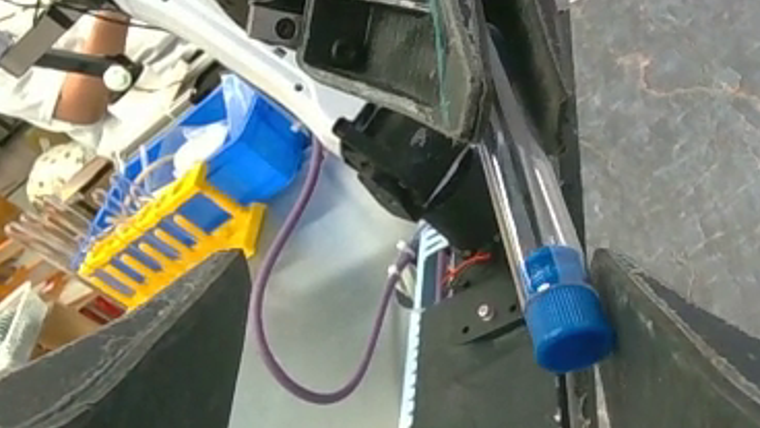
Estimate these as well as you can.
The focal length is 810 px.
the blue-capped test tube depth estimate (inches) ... 4.9
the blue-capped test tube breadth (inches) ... 0.5
